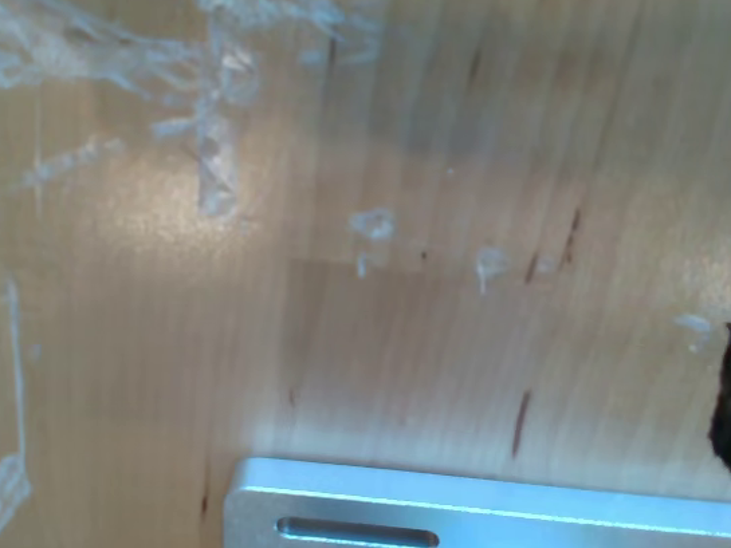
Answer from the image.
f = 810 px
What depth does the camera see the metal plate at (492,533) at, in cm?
14.9cm.
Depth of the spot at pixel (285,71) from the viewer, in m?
0.115m.
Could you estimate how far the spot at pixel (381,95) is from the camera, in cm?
11.6cm.
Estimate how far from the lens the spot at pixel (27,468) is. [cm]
15.9cm.
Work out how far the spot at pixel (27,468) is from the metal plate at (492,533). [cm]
9.0cm.
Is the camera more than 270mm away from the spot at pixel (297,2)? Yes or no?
No.
